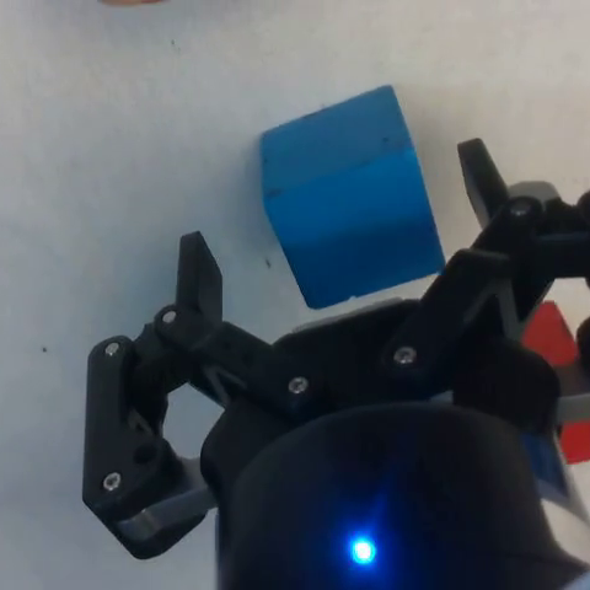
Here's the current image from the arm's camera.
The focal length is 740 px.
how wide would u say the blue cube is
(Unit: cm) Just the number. 4.8
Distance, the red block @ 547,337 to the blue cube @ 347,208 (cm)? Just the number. 12.3
